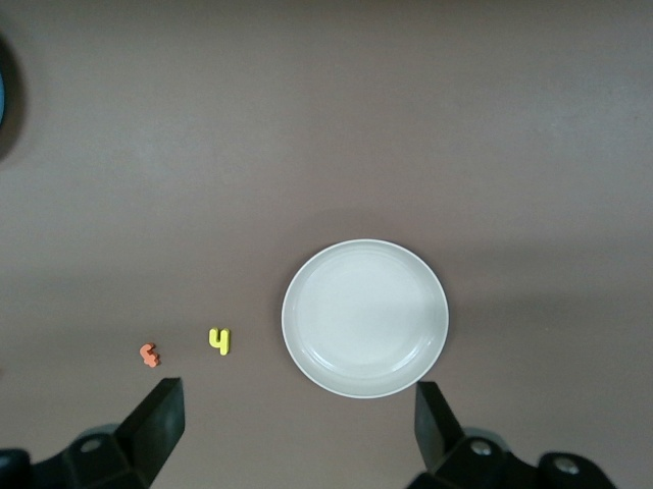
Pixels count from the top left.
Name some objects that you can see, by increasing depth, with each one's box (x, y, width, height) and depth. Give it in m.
- white plate: [282, 239, 166, 159], 0.491 m
- yellow number four: [209, 328, 22, 28], 0.507 m

